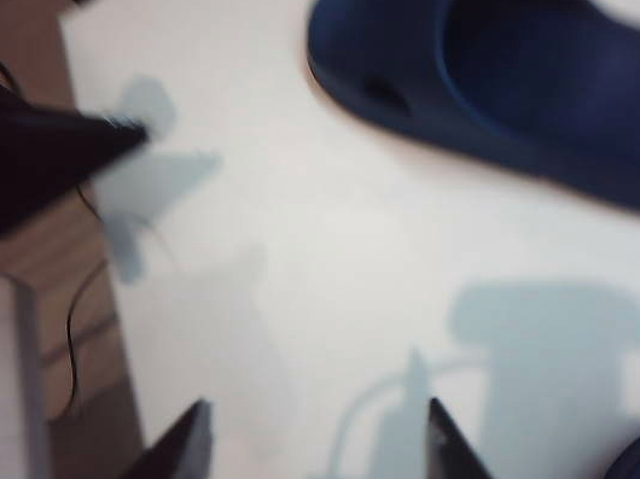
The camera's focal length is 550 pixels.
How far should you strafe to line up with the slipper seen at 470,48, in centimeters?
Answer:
right 5.9 centimeters
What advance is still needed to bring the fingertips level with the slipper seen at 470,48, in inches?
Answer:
9.6 inches
